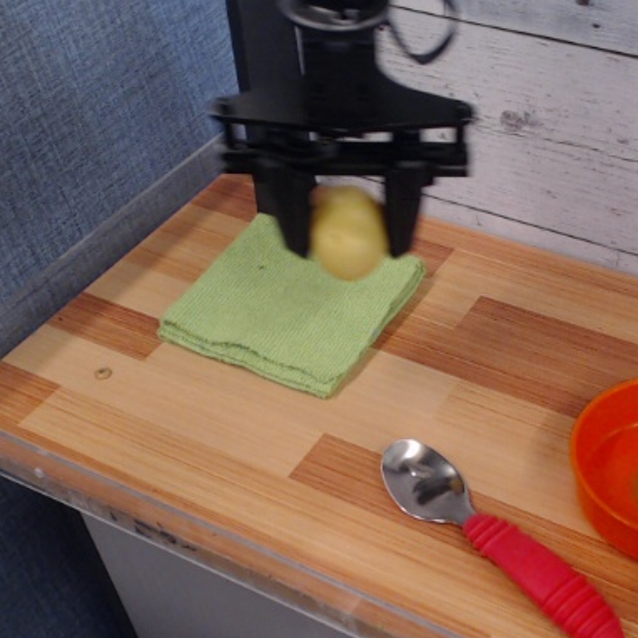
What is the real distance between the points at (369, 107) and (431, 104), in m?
0.030
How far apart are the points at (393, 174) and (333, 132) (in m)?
0.030
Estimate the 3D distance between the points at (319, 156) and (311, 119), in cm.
2.2
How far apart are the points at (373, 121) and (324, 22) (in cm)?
4.6
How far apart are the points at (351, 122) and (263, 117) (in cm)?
3.4
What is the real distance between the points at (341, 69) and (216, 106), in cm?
5.6
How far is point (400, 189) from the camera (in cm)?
41.3
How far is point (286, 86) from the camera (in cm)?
40.9
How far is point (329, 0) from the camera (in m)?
0.356
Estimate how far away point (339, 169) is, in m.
0.415
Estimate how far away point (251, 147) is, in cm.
41.0
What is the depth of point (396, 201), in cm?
41.7
